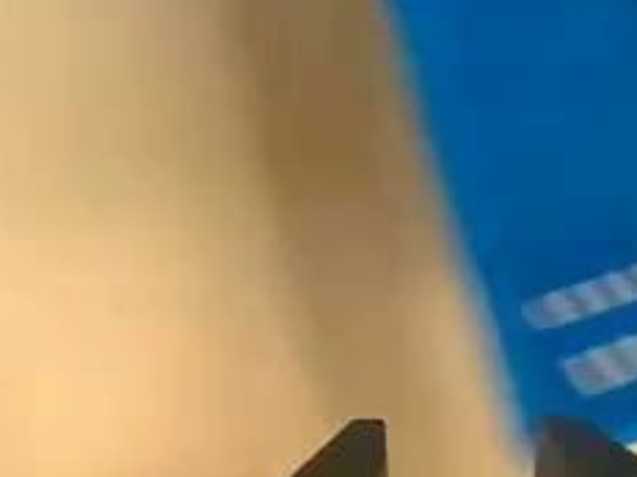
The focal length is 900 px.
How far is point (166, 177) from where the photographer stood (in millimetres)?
198

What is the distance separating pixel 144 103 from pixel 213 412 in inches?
2.88

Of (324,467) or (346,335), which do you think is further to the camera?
(346,335)

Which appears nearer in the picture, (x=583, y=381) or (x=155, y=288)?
(x=583, y=381)

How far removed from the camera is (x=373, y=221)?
20.4cm

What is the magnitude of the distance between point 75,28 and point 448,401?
4.70 inches

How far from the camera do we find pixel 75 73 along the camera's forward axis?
19.1 cm

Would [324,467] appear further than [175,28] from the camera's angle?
No

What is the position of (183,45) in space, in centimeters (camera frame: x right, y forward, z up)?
(-2.8, 19.2, 4.0)

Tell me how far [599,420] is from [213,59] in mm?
108

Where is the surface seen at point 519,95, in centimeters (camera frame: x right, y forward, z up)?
(4.5, 19.8, 3.1)

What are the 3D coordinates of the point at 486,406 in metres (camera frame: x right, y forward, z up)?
(0.042, 0.218, -0.042)

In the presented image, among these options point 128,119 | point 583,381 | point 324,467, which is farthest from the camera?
point 128,119

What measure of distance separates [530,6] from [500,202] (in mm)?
43

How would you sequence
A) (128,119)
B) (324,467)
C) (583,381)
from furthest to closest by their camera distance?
(128,119), (583,381), (324,467)

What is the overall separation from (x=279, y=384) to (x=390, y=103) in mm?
70

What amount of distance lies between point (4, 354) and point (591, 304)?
0.434ft

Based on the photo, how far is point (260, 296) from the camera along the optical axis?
207 mm

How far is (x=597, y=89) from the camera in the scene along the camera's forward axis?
19.9 cm

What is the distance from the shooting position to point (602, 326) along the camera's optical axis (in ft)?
0.61

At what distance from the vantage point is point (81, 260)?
0.660ft

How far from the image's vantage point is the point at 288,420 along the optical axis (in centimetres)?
21.5

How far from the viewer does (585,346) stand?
18.2 cm
